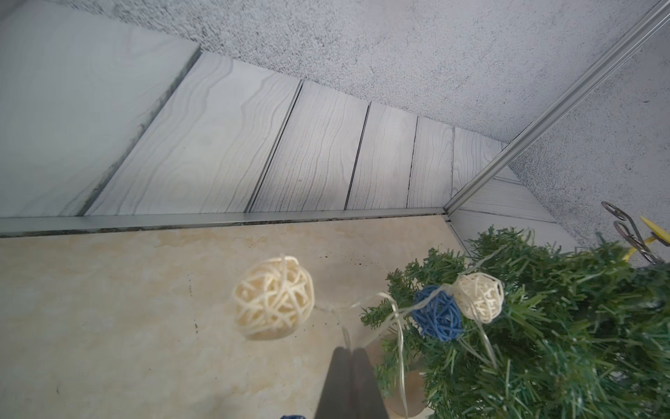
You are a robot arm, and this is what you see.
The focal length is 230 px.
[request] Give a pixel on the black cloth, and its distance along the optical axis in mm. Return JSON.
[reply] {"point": null, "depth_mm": null}
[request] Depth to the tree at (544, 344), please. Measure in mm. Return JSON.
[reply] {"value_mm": 165}
